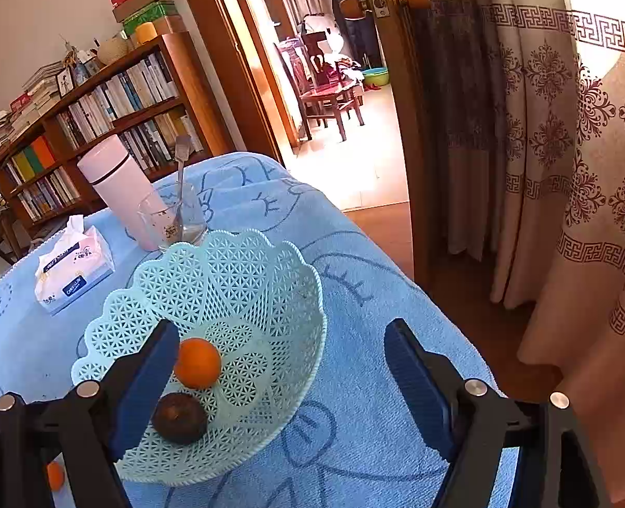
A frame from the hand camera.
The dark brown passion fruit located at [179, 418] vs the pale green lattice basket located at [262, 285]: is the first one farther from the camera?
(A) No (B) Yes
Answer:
(A) No
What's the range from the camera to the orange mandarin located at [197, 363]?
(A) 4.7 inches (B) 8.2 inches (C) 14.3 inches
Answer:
(B) 8.2 inches
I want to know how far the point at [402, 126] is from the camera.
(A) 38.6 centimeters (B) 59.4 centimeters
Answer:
(B) 59.4 centimeters
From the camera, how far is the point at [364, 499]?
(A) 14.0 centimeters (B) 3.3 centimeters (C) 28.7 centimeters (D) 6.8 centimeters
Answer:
(A) 14.0 centimeters
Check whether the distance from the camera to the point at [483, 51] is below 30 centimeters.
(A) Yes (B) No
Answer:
(B) No
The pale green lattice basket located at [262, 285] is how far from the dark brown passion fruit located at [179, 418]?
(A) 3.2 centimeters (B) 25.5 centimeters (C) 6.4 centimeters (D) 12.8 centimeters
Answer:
(D) 12.8 centimeters
